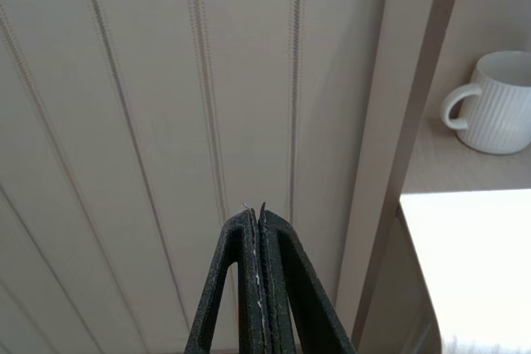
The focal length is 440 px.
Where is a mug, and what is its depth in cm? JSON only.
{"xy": [504, 100], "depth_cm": 46.5}
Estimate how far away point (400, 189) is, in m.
0.466
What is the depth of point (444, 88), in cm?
53.9
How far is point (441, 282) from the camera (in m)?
0.412
